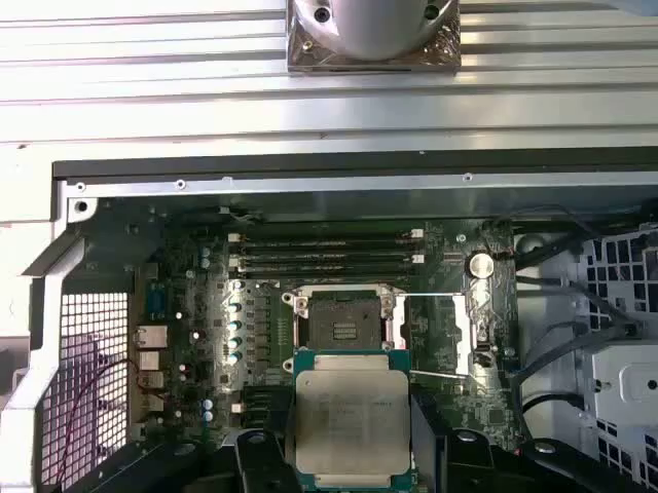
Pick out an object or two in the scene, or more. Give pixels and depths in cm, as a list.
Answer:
- pale silver cpu [350, 412]: 15.4 cm
- cpu cover [437, 324]: 33.5 cm

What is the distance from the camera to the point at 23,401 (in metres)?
0.196

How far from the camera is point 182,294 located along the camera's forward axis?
1.119 feet

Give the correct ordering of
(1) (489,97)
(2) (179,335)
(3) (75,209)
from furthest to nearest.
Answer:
(1) (489,97)
(2) (179,335)
(3) (75,209)

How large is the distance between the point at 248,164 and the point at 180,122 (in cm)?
22.0

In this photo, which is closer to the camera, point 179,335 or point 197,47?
point 179,335

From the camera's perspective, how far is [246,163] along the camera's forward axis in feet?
0.643

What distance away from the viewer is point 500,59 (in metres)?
0.375

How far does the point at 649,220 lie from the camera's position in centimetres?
28.7

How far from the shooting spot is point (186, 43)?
38.4cm

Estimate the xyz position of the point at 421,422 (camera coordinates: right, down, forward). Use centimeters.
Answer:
(3.1, 5.6, 13.3)

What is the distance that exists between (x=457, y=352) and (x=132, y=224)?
26.2cm

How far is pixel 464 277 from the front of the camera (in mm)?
338

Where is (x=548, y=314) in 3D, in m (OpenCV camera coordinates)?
(0.191, 0.055, 0.348)

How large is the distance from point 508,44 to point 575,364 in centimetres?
29.3

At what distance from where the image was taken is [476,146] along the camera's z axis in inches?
14.35

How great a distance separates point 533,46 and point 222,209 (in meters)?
0.319

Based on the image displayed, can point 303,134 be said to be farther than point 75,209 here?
Yes
